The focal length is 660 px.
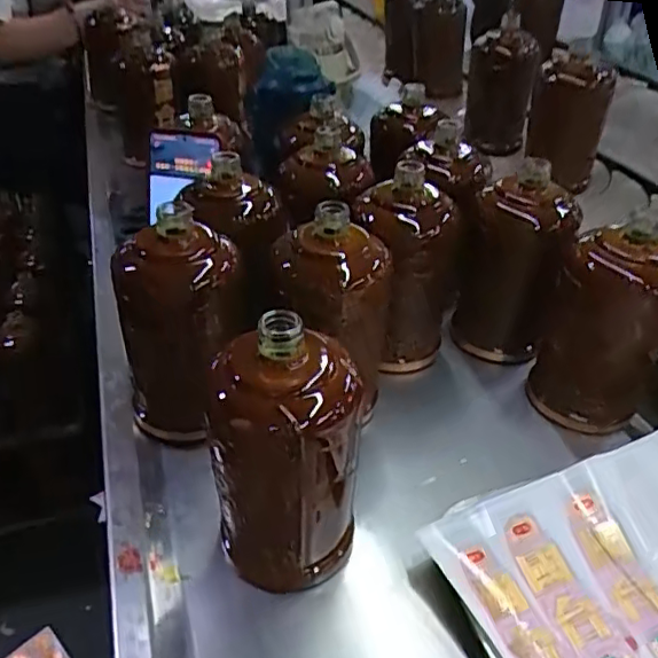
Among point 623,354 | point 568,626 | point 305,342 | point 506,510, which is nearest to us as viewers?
point 305,342

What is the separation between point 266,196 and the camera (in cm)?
56.0

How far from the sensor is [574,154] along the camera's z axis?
0.851 meters

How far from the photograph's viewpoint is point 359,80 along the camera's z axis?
1.118 meters

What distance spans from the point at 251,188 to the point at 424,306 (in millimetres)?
182

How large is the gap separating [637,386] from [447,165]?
0.273m

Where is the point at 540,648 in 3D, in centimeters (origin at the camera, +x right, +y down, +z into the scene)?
(12.4, 18.7, 38.4)

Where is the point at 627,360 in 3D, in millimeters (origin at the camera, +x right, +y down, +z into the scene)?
(243, 26, 534)

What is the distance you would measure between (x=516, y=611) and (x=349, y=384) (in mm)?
178

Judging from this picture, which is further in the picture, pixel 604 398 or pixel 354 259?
pixel 604 398

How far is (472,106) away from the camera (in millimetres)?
989

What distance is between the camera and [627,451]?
0.485 metres

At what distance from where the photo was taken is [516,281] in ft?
1.999

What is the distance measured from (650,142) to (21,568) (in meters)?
1.267

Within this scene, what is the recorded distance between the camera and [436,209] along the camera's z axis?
0.545 m

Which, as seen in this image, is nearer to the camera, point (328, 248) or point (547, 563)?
point (547, 563)

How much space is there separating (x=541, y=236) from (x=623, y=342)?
121 millimetres

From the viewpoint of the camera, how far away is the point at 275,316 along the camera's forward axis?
1.178 ft

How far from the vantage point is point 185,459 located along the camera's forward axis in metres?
0.514

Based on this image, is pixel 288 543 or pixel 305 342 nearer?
pixel 305 342

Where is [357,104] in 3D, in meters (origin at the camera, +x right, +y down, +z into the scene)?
(0.045, -0.360, 1.052)

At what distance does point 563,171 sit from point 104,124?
2.852ft

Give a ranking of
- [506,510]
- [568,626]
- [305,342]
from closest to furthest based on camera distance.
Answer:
[305,342], [568,626], [506,510]
